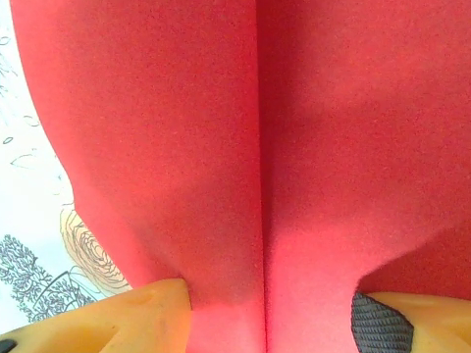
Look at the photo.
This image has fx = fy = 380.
Sideways, where's the red paper near (390, 157) compared to the fingertips? Give it in cm.
1.7 cm right

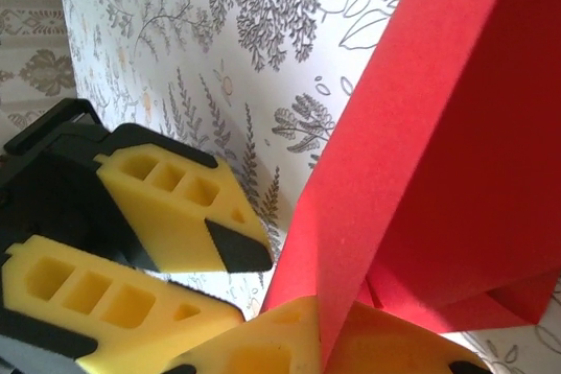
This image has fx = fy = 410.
Sideways, where's the red paper near (484, 161) compared to the fingertips? Give it in cm.
2.9 cm right

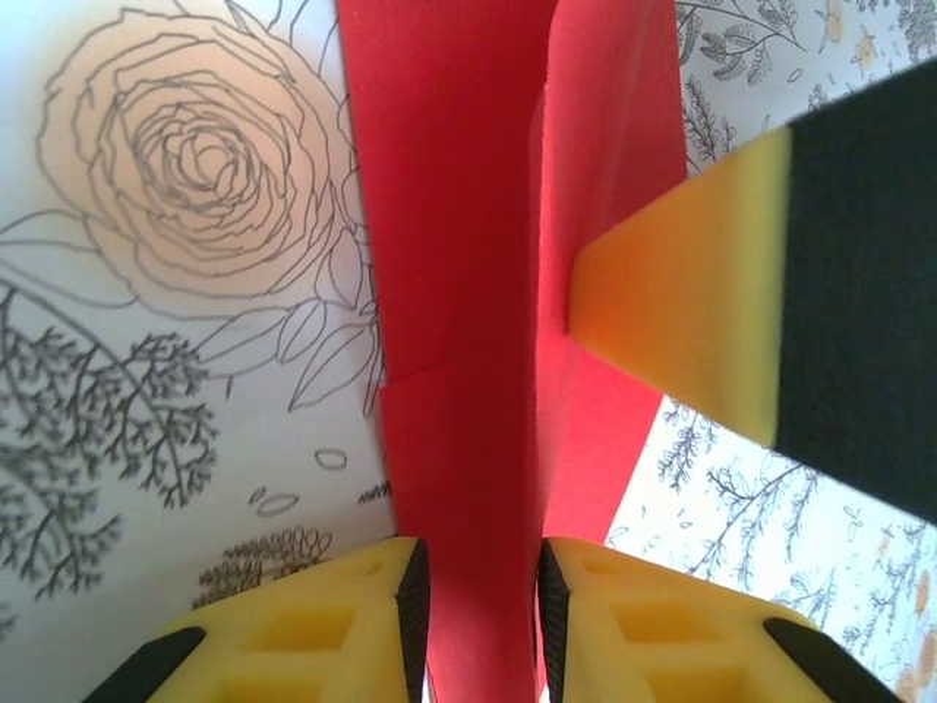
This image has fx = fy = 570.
Sideways, where's the bright red paper sheet near (519, 125) compared to the fingertips? Give it in cm.
0.6 cm right

